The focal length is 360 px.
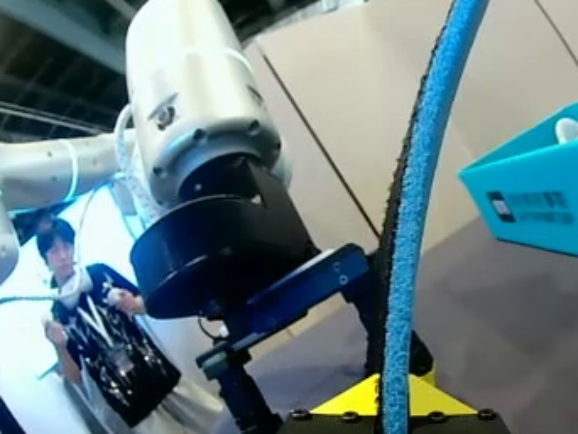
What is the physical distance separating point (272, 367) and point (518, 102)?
1.672 metres

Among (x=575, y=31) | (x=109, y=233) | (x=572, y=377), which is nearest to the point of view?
(x=572, y=377)

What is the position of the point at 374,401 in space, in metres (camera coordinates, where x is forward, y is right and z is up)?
(0.083, 0.020, -0.049)

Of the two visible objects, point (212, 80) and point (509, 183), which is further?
point (509, 183)

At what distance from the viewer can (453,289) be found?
49.2cm

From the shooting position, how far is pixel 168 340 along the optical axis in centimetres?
182.2

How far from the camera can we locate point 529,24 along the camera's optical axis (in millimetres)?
1352

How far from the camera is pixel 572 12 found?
1.199m

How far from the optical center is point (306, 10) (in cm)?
481.7

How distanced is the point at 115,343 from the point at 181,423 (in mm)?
453

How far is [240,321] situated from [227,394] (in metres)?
0.051

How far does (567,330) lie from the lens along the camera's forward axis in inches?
9.07

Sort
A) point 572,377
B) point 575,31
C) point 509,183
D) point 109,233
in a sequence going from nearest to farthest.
point 572,377 < point 509,183 < point 575,31 < point 109,233

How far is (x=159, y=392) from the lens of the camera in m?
1.373

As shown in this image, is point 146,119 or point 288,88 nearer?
point 146,119

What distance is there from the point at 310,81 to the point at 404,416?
1.696 metres

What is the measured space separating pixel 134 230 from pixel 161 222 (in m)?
1.961

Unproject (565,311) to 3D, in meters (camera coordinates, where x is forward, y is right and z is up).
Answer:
(0.253, 0.257, -0.089)

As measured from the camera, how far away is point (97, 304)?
1.476m

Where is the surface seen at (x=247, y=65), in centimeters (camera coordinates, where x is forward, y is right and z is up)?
(24.8, -3.6, 11.1)

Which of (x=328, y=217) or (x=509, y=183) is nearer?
(x=509, y=183)

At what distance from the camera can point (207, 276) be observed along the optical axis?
0.142 meters

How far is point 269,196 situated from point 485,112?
1757 millimetres
